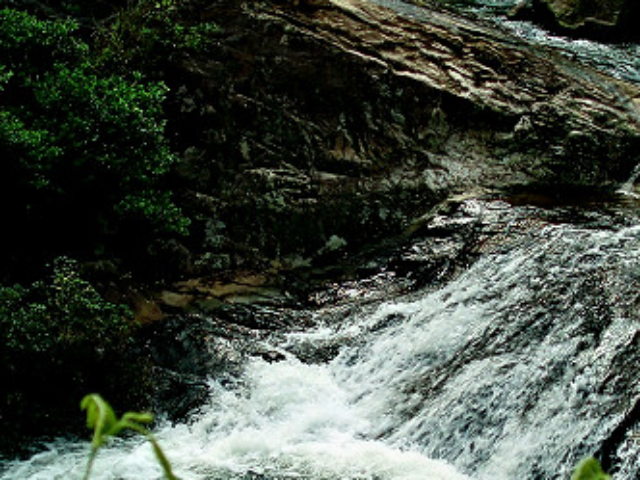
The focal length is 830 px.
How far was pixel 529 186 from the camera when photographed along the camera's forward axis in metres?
7.70

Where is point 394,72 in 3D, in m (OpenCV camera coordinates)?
(0.76, -1.70, 8.40)

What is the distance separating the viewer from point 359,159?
7942 mm

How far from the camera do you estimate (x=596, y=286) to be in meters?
5.77

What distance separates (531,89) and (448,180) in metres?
1.55

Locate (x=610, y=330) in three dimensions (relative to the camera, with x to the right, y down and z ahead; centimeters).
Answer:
(191, 60, 527)

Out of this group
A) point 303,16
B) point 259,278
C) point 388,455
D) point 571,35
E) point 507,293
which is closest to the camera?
point 388,455

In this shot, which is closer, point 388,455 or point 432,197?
point 388,455

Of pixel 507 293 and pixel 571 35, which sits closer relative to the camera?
pixel 507 293

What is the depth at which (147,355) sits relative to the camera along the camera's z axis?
634 cm

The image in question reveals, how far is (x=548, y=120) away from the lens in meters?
8.14

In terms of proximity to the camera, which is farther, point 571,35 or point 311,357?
point 571,35

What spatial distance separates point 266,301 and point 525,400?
8.49ft

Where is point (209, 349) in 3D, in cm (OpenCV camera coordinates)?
(-82, 83, 639)

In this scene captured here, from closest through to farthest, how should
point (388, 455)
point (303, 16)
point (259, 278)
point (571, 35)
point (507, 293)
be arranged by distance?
1. point (388, 455)
2. point (507, 293)
3. point (259, 278)
4. point (303, 16)
5. point (571, 35)

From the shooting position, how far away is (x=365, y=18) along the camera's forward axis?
29.8 feet

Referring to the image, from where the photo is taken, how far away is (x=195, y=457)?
17.5ft

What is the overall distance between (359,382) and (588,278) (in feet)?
6.03

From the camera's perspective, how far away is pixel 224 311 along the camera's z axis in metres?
6.86

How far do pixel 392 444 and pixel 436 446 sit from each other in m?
0.31

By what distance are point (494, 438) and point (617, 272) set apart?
168 centimetres

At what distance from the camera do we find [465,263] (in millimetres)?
6858

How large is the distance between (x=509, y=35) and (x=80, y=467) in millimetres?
7406
